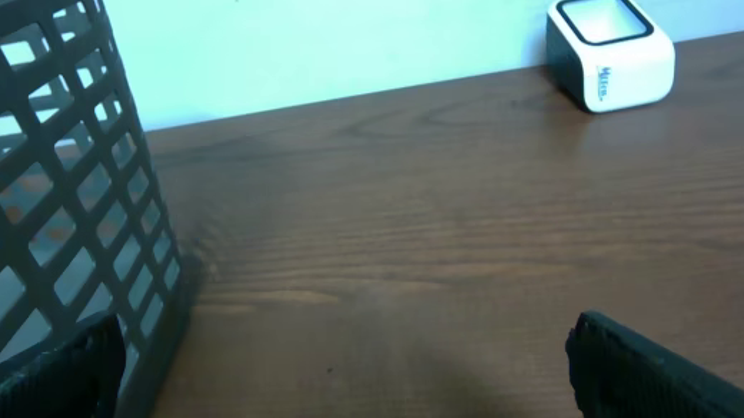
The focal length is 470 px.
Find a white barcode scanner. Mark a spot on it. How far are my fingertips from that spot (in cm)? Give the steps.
Where the fingertips would meet: at (337, 340), depth: about 9.5 cm
White barcode scanner: at (610, 49), depth: about 44.4 cm
Ahead = object depth - fingertip depth = 44.4 - 9.5 = 34.9 cm
Right of the fingertips: about 25.9 cm
Down from the fingertips: about -15.5 cm
Straight-line distance = sqrt(ahead^2 + right^2 + down^2) = sqrt(34.9^2 + 25.9^2 + (-15.5)^2) = 46.1 cm
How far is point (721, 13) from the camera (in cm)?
55.6
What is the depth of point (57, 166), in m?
0.200
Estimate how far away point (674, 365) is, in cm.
7.0
